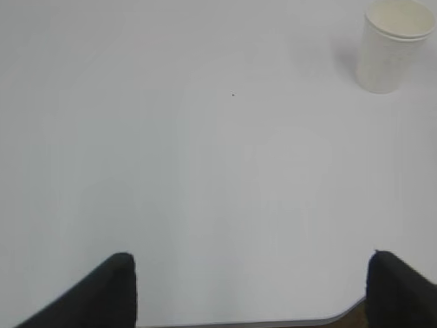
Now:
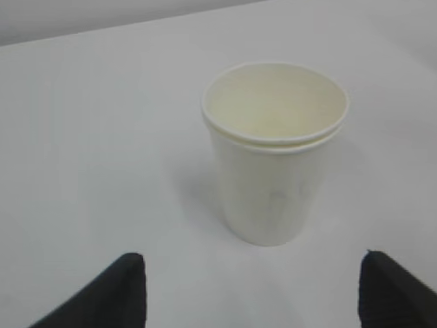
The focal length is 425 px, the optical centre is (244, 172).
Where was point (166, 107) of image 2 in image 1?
[337, 9]
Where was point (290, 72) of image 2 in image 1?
[415, 4]
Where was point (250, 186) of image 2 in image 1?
[375, 55]
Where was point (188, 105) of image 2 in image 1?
[351, 11]
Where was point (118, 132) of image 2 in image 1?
[308, 18]
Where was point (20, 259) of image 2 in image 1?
[257, 65]
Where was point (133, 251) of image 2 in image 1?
[307, 76]
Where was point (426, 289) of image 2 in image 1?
on the gripper
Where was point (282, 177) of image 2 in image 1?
[392, 52]
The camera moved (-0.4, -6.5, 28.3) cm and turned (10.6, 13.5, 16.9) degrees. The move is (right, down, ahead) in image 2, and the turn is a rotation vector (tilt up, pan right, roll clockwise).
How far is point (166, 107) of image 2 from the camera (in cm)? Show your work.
Same point in image 1: (337, 9)
Lens distortion: small
Without the rotation = (337, 9) rotated by (-10.6, -13.5, -16.9) degrees = (198, 90)
Shift in x = 198 - 166 = 32 px
Pixels from centre = 198 - 244 = -46 px
Depth = (focal length × move right - pixels from centre × move ahead) / shift = (425 × (-0.4) - (-46) × 28.3) / 32 = (-170 - (-1301.8)) / 32 = 1131.8 / 32 = 35.4 cm
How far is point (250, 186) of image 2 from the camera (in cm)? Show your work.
Same point in image 1: (375, 55)
Lens distortion: small
Without the rotation = (375, 55) rotated by (-10.6, -13.5, -16.9) degrees = (244, 122)
Shift in y = 122 - 186 = -64 px
Pixels from centre = 122 - 172 = -50 px
Depth = (focal length × move down - pixels from centre × move ahead) / shift = (425 × (-6.5) - (-50) × 28.3) / (-64) = (-2762.5 - (-1415)) / (-64) = -1347.5 / (-64) = 21.1 cm
